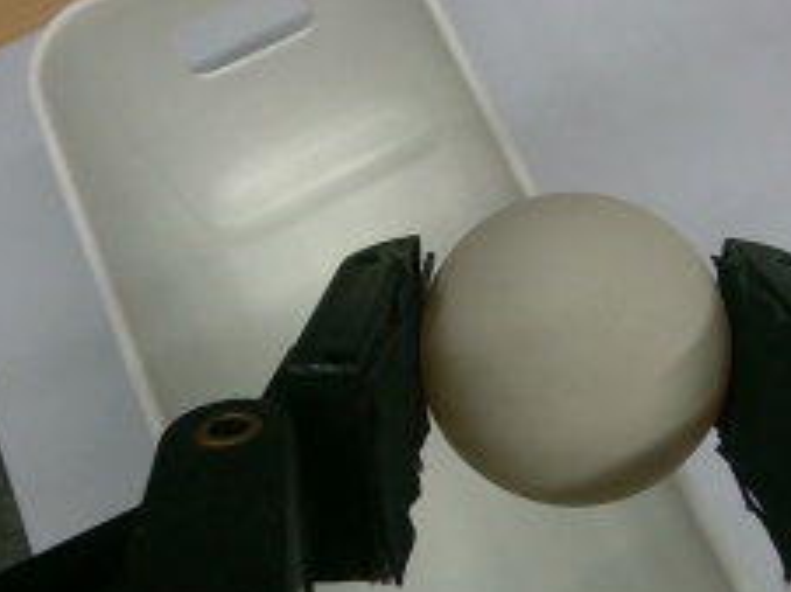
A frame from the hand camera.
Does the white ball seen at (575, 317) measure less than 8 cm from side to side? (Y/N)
Y.
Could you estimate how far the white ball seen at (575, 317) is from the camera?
9.2 cm.
